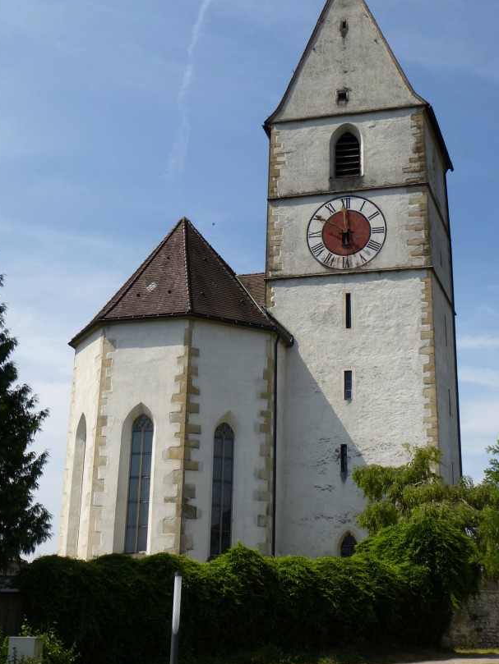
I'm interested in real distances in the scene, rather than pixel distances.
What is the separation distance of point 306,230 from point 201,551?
9.51m

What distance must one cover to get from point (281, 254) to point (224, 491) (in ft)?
24.1

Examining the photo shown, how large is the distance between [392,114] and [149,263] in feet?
26.7

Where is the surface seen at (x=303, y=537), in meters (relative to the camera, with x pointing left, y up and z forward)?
(-1.28, -4.83, 21.63)

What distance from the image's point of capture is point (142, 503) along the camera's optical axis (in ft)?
65.1

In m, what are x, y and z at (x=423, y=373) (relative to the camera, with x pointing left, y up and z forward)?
(-4.25, -1.00, 22.35)

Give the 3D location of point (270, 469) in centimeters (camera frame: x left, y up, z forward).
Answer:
(-49, -315, 2099)

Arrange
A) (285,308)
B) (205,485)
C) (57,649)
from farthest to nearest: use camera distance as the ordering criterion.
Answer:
(285,308)
(205,485)
(57,649)

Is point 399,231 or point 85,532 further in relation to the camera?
point 399,231

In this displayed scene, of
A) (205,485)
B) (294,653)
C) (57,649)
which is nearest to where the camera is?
(57,649)

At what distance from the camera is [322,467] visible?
22178 mm

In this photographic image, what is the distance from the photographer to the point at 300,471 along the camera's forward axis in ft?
73.0

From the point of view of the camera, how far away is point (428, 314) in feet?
75.1

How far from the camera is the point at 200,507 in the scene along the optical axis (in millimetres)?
19613

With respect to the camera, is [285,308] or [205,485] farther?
[285,308]

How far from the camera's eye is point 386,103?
25.7 metres

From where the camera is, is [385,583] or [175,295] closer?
[385,583]

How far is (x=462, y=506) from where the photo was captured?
63.6 ft

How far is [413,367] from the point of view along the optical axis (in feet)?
73.8

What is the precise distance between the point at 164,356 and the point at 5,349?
524 centimetres

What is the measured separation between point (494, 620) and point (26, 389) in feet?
38.0

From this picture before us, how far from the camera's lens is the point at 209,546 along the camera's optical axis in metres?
19.6

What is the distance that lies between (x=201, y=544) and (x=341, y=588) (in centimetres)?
372
